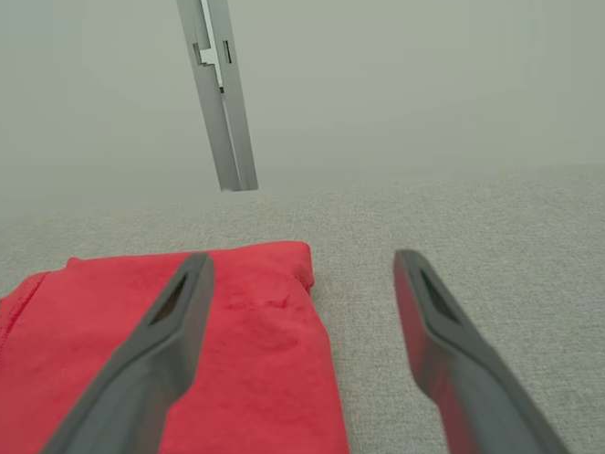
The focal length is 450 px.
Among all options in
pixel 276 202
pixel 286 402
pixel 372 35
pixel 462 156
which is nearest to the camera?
pixel 286 402

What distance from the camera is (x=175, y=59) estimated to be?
0.758 meters

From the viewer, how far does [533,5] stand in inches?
26.85

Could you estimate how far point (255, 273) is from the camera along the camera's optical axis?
27.6 centimetres

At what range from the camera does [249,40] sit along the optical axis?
0.726 m

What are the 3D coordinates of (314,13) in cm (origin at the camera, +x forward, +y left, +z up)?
(70.2, -1.9, 33.2)

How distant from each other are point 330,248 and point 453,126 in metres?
0.506

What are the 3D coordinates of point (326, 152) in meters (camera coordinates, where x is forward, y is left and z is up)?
(0.810, -0.043, 0.133)

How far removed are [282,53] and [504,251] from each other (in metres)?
0.524

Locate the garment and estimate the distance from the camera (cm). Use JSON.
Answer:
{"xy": [213, 367], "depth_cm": 23.1}

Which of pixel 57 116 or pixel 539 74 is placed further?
pixel 57 116

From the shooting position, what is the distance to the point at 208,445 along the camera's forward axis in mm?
203

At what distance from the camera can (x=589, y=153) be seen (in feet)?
2.576

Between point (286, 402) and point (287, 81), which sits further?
point (287, 81)

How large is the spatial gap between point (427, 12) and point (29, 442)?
2.377 ft

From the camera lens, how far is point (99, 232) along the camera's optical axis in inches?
17.60

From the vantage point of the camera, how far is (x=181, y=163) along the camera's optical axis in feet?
2.784

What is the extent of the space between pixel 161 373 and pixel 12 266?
403mm
